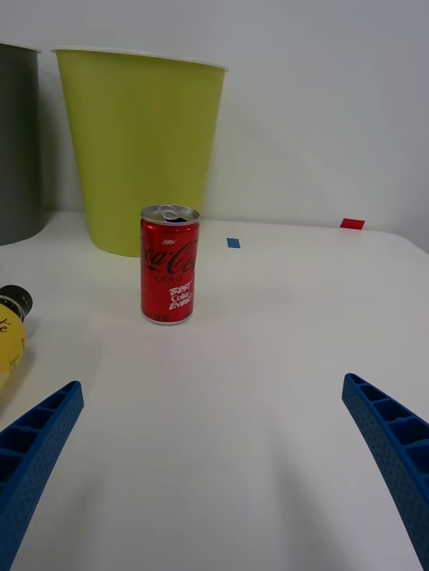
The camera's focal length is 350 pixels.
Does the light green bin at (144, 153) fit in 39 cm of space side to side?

yes

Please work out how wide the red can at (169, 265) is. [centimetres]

4.9

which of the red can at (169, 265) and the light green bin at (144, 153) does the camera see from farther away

light green bin

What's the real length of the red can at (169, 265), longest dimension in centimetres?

11.2

